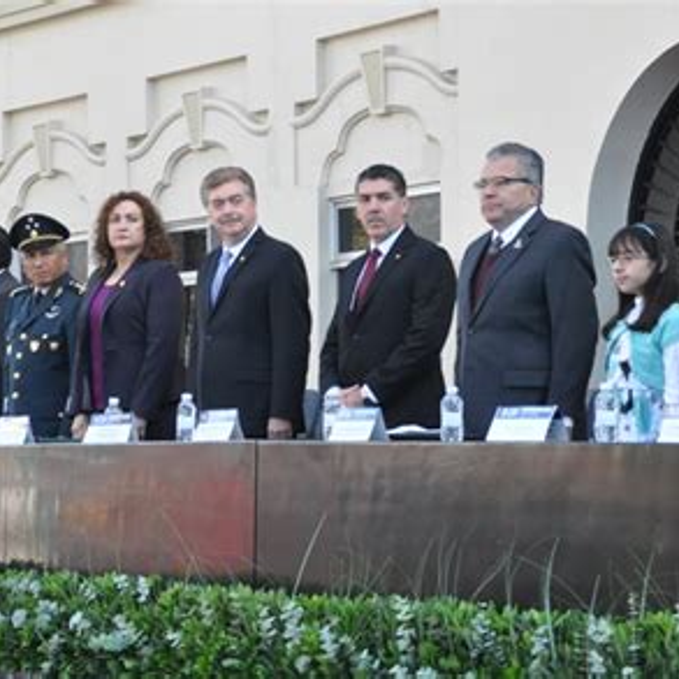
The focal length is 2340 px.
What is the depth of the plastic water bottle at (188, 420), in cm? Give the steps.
Edge pixels: (188, 392), (185, 441)
Real size ≈ 13.7 cm
Size in the image = sqrt((188 - 185)^2 + (441 - 392)^2) = 49 px
Distance = focal length * real size / size in the image = 2340 * 13.7 / 49 = 654.2 cm
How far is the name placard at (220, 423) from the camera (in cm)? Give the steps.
Edge pixels: (191, 436), (243, 434)
Real size ≈ 13.0 cm
Size in the image = sqrt((243 - 191)^2 + (436 - 434)^2) = 52 px
Distance = focal length * real size / size in the image = 2340 * 13.0 / 52 = 585.0 cm
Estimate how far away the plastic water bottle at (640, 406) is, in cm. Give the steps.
Edge pixels: (628, 360), (631, 441)
Real size ≈ 20.4 cm
Size in the image = sqrt((631 - 628)^2 + (441 - 360)^2) = 81 px
Distance = focal length * real size / size in the image = 2340 * 20.4 / 81 = 589.3 cm
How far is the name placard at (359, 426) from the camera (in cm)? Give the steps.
Edge pixels: (324, 437), (387, 437)
Real size ≈ 14.6 cm
Size in the image = 387 - 324 = 63 px
Distance = focal length * real size / size in the image = 2340 * 14.6 / 63 = 542.3 cm
